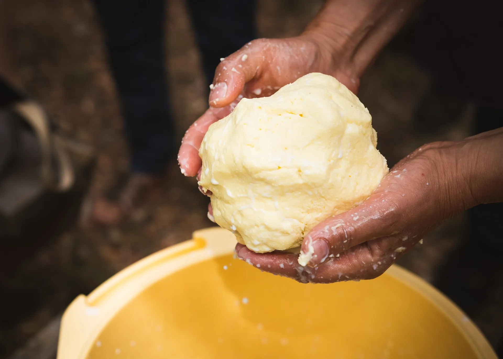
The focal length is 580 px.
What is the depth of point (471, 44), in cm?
61.2
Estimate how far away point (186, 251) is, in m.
0.542
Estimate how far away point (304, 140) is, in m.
0.429
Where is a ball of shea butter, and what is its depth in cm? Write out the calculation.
Pixel: (290, 161)
Edges: (213, 213), (367, 110)
Size in pixels = √((367 − 213)² + (213 − 110)²) = 185 px
Actual size ≈ 14.0 cm
Depth = focal length × actual size / size in pixels = 580 × 14.0 / 185 = 43.9 cm
